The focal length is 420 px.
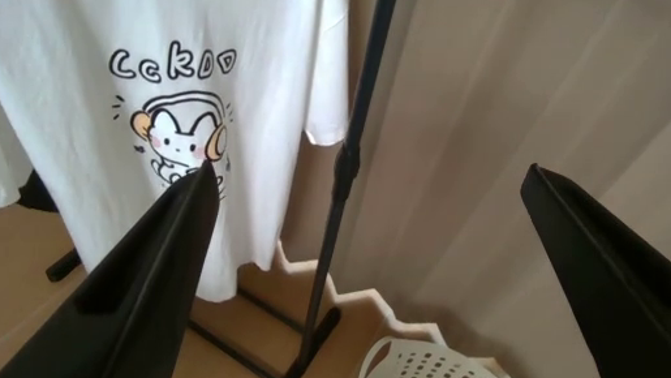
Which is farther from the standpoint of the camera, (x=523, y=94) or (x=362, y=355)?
(x=362, y=355)

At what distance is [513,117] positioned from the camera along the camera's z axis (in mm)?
667

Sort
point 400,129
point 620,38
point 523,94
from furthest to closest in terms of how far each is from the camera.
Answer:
point 400,129
point 523,94
point 620,38

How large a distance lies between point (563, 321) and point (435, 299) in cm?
31.4

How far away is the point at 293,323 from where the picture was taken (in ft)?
4.067

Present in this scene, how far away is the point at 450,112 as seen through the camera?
2.405 feet

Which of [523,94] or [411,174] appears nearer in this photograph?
[523,94]

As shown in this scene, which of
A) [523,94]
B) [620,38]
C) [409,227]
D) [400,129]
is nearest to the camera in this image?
[620,38]

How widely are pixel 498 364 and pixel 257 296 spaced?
0.724 m

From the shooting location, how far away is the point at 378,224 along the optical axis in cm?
102.7

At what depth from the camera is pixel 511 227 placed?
2.681ft

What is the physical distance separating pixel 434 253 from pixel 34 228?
1.218 m

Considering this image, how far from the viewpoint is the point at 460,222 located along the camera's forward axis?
2.872ft

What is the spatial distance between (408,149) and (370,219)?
24.9cm

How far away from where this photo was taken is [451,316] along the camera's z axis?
1.128 meters

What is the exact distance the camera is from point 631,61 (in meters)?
0.528

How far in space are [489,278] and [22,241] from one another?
1342 millimetres

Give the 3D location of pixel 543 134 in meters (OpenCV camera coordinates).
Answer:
(0.329, -0.085, 0.657)

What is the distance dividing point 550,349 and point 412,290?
36.1 cm

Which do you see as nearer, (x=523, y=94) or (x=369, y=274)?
(x=523, y=94)

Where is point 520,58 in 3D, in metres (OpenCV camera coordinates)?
(0.267, -0.188, 0.603)

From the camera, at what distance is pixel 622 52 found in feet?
1.733

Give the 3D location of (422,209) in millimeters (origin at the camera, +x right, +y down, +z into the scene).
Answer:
(193, 45, 921)
